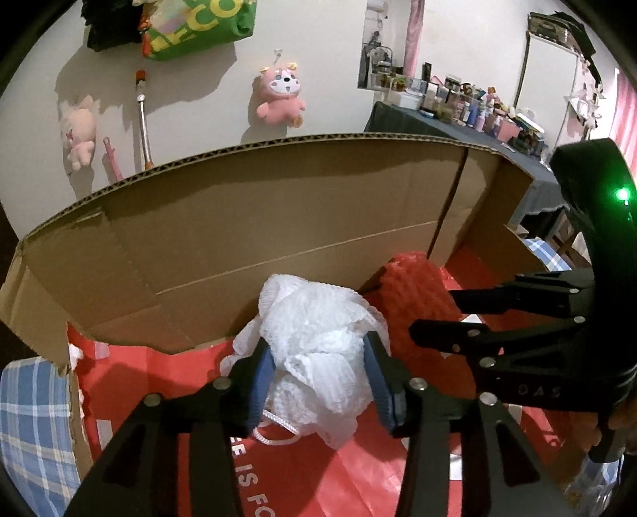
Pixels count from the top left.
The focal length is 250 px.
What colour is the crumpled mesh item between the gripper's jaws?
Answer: It is white.
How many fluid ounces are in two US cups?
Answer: 16 fluid ounces
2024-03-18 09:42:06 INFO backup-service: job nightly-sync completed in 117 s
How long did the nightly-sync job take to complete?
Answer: The nightly-sync job took 117 s.
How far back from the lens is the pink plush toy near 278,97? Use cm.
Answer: 65.2
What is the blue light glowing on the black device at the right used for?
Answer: The light on that device is green, not blue, and the photo doesn't show what it is for.
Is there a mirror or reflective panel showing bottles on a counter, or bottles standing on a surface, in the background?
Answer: Yes, bottles are standing on a dark-covered surface in the background.
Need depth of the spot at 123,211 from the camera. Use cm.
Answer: 7.6
